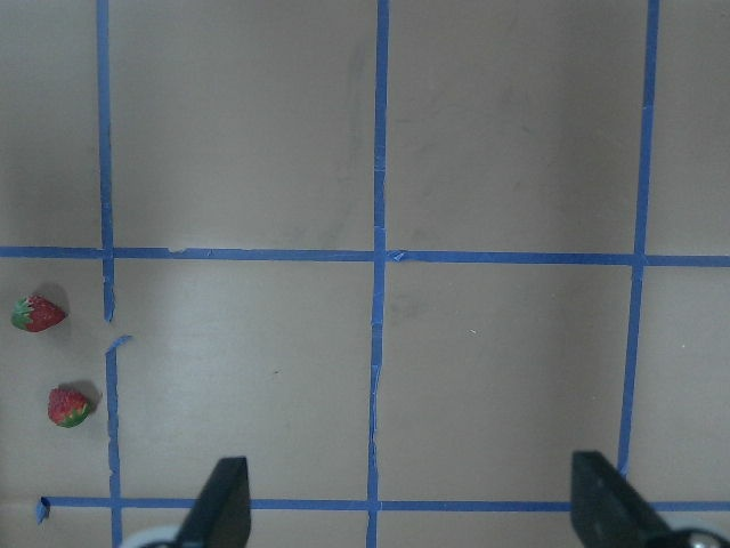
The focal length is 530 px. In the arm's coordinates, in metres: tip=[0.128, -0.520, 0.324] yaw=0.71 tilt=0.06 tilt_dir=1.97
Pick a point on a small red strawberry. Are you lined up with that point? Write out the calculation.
Small red strawberry: pixel (37, 314)
Where the gripper would land: (377, 323)
Error right in the picture ≈ -0.293 m
Error up in the picture ≈ 0.020 m
Picture right, in the arm's axes = (cos(yaw), sin(yaw)) = (cos(0.71), sin(0.71)) = (0.758, 0.652)
Picture up, in the arm's axes = (-sin(yaw), cos(yaw)) = (-0.652, 0.758)
Move = error right * picture right + error up * picture up = -0.293 * (0.758, 0.652) + 0.020 * (-0.652, 0.758) = (-0.235, -0.176) m
New position = tip + move = (0.128, -0.520) + (-0.235, -0.176) = (-0.107, -0.696) m
Distance to move = sqrt((-0.235)^2 + (-0.176)^2) = 0.294 m
Lined up (within 0.02 m)? 0.294 >= 0.02, so no
